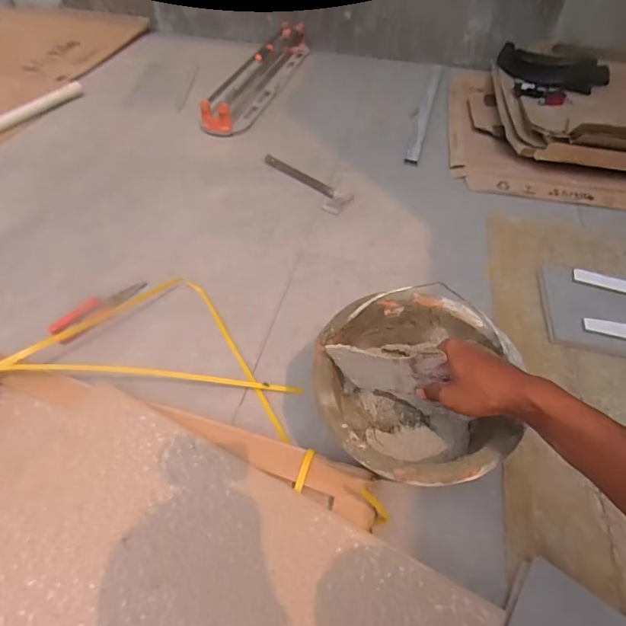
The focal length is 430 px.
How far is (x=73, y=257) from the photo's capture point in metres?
0.804

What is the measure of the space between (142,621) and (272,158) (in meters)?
0.954

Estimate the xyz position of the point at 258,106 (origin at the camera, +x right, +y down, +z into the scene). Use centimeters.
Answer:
(-16.5, -62.5, 129.3)

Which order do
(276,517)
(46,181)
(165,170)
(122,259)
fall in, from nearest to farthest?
(276,517)
(122,259)
(46,181)
(165,170)

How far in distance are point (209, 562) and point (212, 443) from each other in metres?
0.143

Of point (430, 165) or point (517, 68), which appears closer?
point (430, 165)

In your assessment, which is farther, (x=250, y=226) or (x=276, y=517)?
(x=250, y=226)

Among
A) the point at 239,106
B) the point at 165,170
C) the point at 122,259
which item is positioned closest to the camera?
the point at 122,259

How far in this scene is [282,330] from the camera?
73.5 centimetres

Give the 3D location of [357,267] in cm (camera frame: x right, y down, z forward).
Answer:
(8.8, -9.0, 84.5)

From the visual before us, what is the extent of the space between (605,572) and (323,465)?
359mm

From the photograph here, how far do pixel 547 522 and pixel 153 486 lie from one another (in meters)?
0.499

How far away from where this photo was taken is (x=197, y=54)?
4.810 ft

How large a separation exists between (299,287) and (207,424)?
314mm

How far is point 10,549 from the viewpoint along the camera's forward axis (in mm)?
485

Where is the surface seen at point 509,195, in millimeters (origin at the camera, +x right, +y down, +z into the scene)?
(466, -278, 1012)

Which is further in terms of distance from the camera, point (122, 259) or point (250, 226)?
point (250, 226)

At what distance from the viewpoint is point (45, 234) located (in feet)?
2.715

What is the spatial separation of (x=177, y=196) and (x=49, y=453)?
59.9cm

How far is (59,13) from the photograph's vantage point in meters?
1.664

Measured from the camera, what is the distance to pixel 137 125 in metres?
1.116

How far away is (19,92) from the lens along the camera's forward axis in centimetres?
130.7

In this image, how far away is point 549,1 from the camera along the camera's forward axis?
4.472 feet
